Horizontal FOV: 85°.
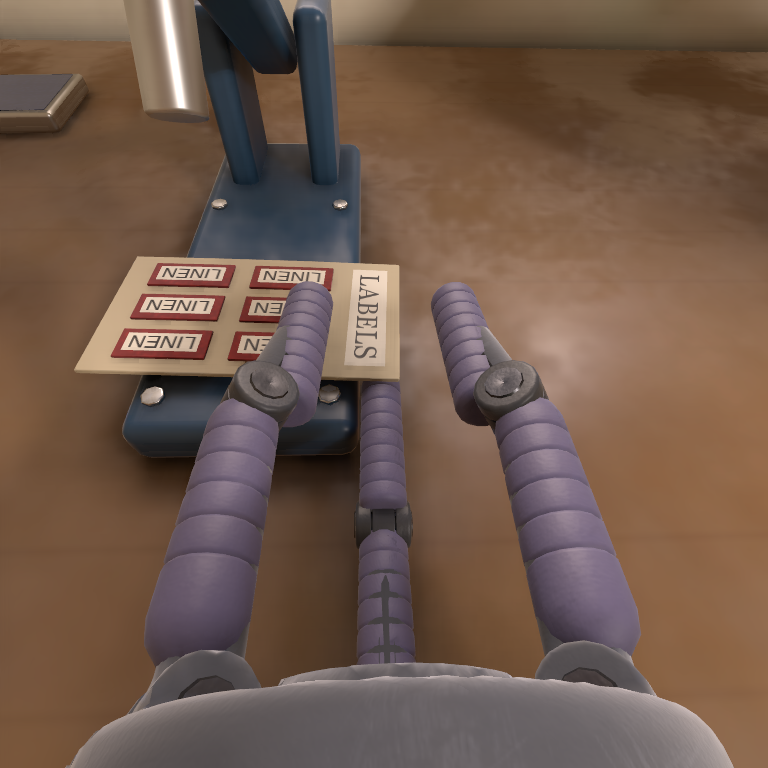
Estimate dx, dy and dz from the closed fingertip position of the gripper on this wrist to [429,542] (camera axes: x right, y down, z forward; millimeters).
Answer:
(15, 61, 8)

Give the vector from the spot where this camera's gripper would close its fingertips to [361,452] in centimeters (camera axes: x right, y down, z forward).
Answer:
(-0.7, 3.0, 0.3)

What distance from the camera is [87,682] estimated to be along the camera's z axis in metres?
0.115

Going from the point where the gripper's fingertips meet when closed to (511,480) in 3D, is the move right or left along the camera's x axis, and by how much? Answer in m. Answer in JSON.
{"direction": "right", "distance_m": 0.024}

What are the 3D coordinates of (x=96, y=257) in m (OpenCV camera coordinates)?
(-0.148, -0.065, 0.216)

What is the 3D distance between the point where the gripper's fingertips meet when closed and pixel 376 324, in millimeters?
29

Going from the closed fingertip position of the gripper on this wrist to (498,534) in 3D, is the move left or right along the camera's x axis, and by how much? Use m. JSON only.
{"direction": "right", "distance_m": 0.039}

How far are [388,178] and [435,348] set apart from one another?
0.464 ft

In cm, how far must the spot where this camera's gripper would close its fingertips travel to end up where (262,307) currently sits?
5.6

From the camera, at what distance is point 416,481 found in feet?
0.492

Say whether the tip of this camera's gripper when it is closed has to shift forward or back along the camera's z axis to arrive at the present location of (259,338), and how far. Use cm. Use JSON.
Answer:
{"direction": "forward", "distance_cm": 1.9}

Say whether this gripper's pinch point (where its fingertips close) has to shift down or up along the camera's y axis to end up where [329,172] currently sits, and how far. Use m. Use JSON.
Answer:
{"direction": "up", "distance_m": 0.101}

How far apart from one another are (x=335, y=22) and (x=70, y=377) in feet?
1.403

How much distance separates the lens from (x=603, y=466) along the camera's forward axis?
0.155 m

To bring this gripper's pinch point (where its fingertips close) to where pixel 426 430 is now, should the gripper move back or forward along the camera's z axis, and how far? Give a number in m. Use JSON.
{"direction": "forward", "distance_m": 0.032}

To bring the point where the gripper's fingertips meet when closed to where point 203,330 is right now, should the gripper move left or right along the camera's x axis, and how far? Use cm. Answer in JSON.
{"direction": "left", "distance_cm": 6.4}

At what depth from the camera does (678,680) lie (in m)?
0.118

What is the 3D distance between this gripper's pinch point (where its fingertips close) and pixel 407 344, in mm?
59

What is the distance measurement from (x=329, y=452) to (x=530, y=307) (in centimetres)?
12.1

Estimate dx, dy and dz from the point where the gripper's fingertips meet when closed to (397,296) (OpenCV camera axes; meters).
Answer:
(0.006, -0.026, 0.035)
